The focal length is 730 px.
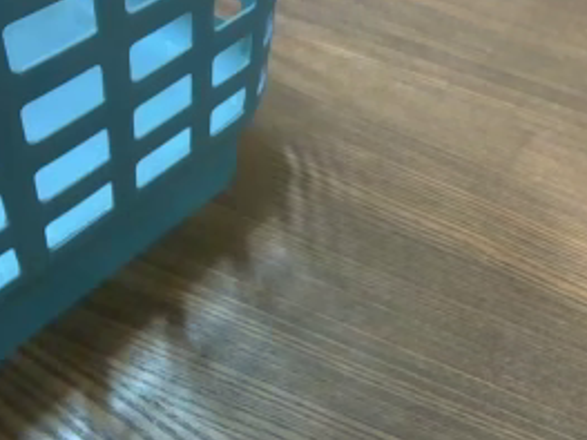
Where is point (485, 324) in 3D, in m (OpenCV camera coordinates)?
(0.076, 0.041, 0.277)

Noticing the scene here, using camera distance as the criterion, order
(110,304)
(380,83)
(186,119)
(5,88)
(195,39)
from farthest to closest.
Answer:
(380,83) > (110,304) > (186,119) > (195,39) > (5,88)

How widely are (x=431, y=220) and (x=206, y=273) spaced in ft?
0.33

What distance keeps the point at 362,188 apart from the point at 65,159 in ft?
0.46

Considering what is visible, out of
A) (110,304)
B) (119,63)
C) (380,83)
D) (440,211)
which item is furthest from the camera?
(380,83)

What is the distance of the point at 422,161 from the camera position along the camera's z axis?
1.128ft

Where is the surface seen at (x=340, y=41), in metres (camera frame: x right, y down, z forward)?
(0.028, -0.100, 0.414)

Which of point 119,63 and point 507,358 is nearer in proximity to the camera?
point 119,63

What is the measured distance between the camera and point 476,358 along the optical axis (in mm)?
266

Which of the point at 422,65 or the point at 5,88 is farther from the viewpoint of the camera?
the point at 422,65

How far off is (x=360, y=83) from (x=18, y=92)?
228 millimetres

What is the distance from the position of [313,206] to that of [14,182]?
0.14m

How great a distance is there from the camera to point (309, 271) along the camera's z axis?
295 millimetres

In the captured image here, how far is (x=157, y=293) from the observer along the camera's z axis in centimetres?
28.7

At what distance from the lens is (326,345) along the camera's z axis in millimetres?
270

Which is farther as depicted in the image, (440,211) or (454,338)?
(440,211)

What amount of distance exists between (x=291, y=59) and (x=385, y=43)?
0.185ft

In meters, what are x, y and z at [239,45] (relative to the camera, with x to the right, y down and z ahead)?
(-0.018, -0.063, 0.276)

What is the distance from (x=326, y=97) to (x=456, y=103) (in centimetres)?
6.8

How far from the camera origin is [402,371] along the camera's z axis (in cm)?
26.1

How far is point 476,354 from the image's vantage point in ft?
0.87

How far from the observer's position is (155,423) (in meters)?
0.25

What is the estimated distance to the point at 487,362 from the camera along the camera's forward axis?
0.26 meters
